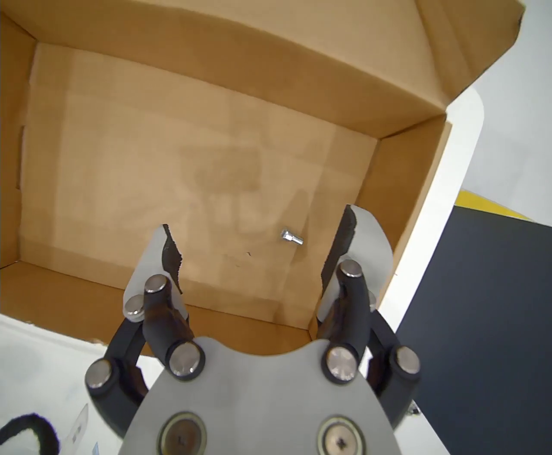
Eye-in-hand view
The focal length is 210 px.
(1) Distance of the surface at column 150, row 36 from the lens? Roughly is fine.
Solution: ~127 millimetres
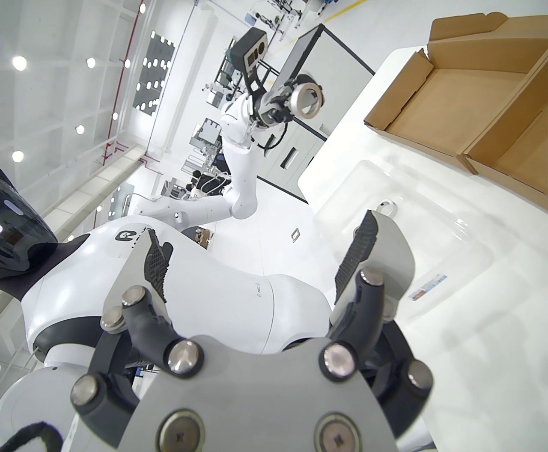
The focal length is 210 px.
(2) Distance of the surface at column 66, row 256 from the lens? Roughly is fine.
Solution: ~358 millimetres
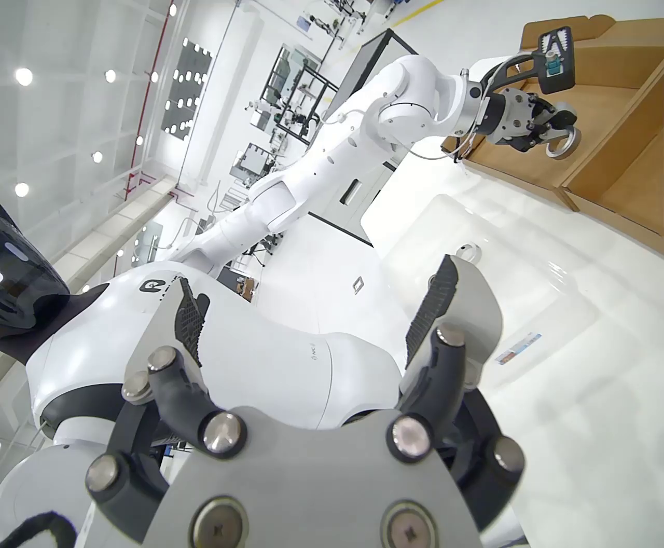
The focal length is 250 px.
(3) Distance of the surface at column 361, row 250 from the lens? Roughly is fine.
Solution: ~2068 millimetres
